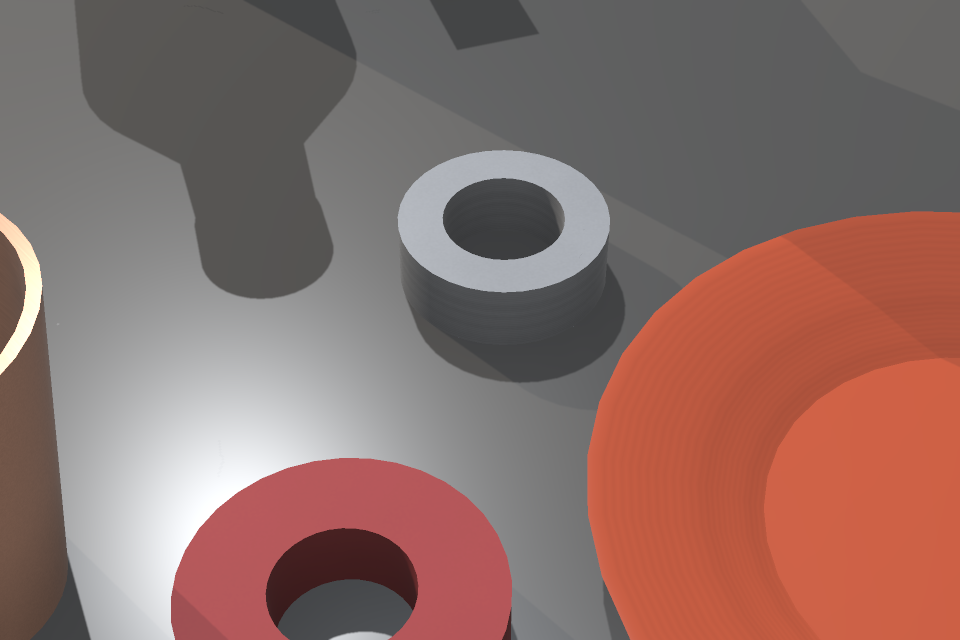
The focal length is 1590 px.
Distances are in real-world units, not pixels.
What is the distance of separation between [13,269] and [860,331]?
208 mm

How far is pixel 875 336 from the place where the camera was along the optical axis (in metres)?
0.402

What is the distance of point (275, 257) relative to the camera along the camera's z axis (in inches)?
17.05

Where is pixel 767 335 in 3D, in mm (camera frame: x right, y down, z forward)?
(72, 4, 397)

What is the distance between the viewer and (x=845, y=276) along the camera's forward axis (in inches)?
16.11

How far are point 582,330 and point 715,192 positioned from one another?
68 millimetres

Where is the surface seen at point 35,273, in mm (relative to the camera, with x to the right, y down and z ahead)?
(-85, -9, 304)

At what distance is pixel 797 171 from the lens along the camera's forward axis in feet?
1.504

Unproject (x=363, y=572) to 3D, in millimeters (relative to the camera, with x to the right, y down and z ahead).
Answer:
(-26, 57, 356)

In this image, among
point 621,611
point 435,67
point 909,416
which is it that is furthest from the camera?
point 435,67

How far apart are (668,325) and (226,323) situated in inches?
4.53

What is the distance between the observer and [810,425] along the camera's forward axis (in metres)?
0.385

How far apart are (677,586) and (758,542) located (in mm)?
28

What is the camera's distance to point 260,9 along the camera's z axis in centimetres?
51.5

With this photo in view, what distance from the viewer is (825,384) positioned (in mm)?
394

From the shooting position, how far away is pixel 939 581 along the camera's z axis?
35.3 centimetres

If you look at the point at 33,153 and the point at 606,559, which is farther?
the point at 33,153

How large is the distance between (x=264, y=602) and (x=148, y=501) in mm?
56

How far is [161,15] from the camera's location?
1.682 ft

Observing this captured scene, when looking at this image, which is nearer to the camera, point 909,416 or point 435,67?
point 909,416

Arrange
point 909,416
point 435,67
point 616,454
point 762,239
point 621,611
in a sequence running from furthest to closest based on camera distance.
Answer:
1. point 435,67
2. point 762,239
3. point 909,416
4. point 616,454
5. point 621,611

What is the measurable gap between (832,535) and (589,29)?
20.8cm
